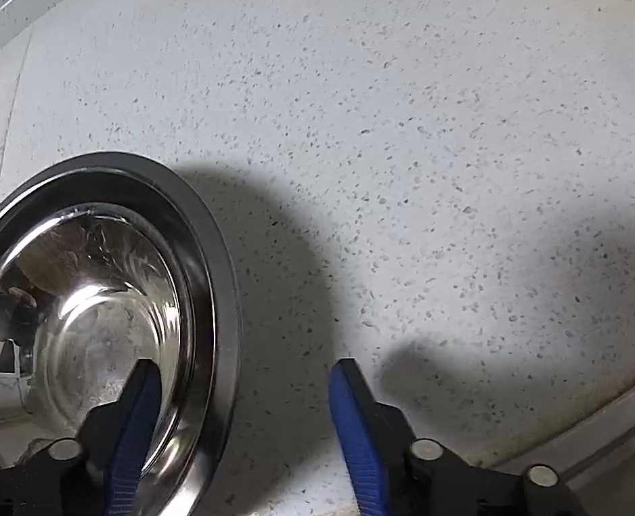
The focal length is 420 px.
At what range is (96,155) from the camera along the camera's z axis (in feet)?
0.528

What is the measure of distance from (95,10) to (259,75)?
0.265m

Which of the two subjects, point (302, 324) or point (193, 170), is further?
point (193, 170)

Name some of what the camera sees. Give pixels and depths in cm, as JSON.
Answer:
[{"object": "shiny stainless-steel bowl", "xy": [82, 322], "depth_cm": 18.0}, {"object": "speckled white countertop", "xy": [441, 146], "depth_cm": 19.0}]

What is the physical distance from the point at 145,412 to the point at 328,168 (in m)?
0.141

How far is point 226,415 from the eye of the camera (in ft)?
0.374

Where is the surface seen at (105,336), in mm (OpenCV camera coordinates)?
(-99, 38, 175)

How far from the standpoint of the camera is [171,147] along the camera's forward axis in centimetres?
22.6

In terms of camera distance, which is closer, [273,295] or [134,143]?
[273,295]

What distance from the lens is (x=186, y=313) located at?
0.136 metres

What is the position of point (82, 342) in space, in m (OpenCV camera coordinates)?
(-0.114, 0.042, 0.177)

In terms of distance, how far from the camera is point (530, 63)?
20.0 cm

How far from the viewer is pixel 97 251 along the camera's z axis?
0.172 m

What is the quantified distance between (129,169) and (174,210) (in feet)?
0.105

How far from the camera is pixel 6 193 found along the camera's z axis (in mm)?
254

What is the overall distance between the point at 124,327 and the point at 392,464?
5.61 inches

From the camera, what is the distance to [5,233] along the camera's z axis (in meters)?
0.165

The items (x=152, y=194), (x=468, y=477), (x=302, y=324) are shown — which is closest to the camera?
(x=468, y=477)
